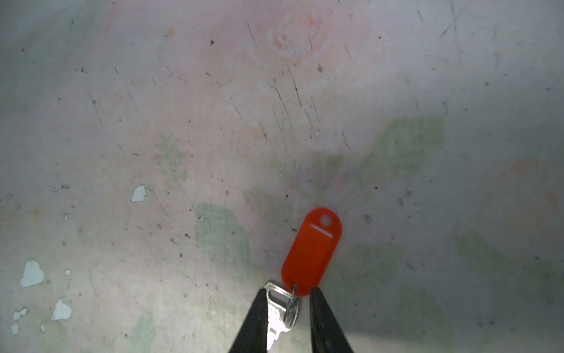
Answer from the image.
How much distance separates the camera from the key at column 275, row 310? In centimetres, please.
Around 11.4 cm.
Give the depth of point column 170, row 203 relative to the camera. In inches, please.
Around 5.1 in.
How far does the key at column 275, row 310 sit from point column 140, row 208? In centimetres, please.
Around 10.6 cm.
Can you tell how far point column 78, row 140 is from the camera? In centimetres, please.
Around 14.2 cm.
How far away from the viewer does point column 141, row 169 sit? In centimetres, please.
Around 13.4 cm.
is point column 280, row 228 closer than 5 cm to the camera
No.
